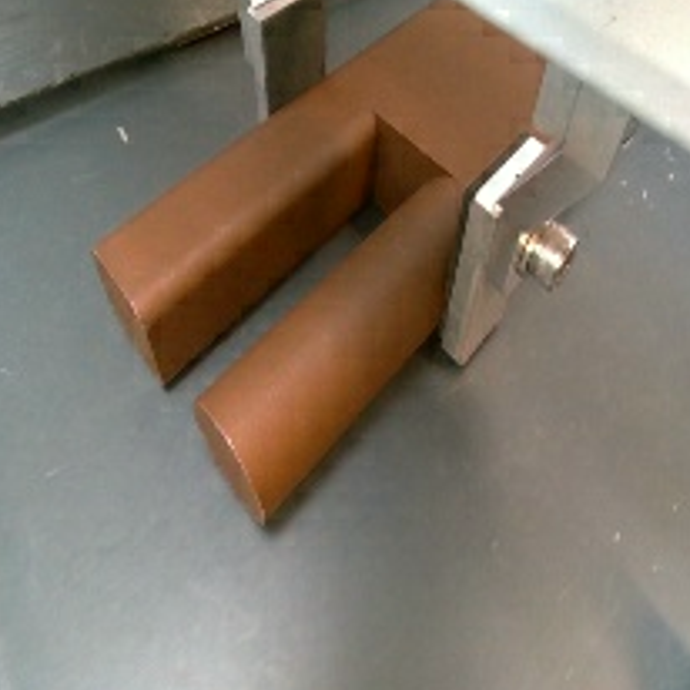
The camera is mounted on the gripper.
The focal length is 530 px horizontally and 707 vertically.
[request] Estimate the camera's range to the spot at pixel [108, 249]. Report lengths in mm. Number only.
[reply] 132
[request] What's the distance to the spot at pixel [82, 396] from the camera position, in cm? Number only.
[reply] 12.8
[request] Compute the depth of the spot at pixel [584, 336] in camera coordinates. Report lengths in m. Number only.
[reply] 0.141
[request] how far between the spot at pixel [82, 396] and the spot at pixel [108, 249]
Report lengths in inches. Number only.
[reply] 1.1
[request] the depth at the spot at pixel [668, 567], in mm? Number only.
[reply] 113
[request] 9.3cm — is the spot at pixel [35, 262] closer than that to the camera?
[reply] no
